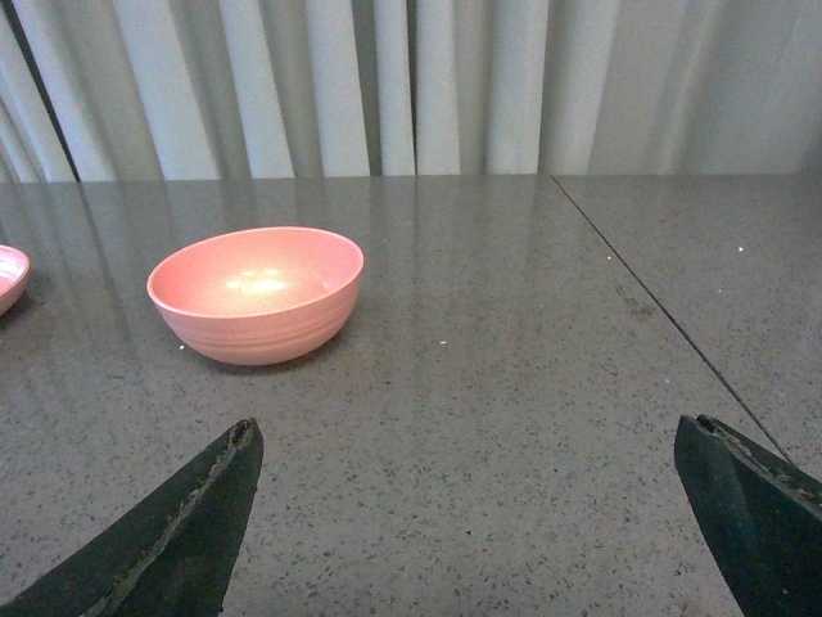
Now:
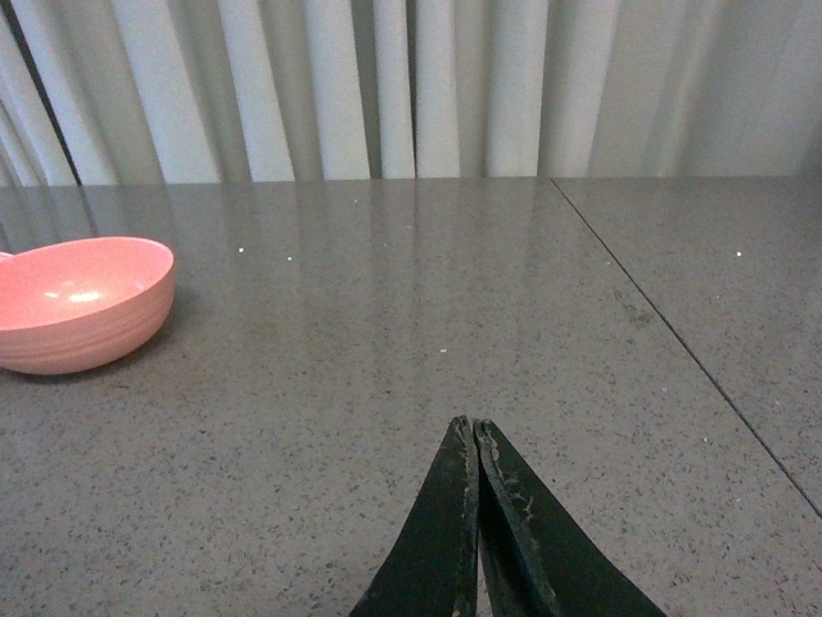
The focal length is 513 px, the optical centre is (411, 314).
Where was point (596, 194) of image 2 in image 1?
[597, 192]
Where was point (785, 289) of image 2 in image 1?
[787, 284]
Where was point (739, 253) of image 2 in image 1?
[741, 249]
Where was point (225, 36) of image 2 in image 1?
[225, 33]
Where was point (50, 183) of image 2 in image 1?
[49, 179]
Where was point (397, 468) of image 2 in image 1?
[396, 457]
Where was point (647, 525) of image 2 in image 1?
[651, 514]
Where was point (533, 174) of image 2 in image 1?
[533, 171]
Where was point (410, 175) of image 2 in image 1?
[410, 172]
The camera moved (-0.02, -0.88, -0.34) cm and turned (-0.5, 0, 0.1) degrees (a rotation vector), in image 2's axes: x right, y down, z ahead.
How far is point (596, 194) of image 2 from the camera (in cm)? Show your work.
Match in image 1: (597, 192)
Lens distortion: small
Corrected for the turn = (597, 192) rotated by (0.5, 0, -0.1) degrees = (597, 187)
Parallax in y = 187 - 194 = -7 px, too small to triangulate
Estimated depth ≈ 64.2 cm
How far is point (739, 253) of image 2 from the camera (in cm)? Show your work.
Match in image 1: (741, 249)
Lens distortion: small
Corrected for the turn = (741, 249) rotated by (0.5, 0, -0.1) degrees = (741, 244)
Parallax in y = 244 - 253 = -9 px, too small to triangulate
Estimated depth ≈ 48.3 cm
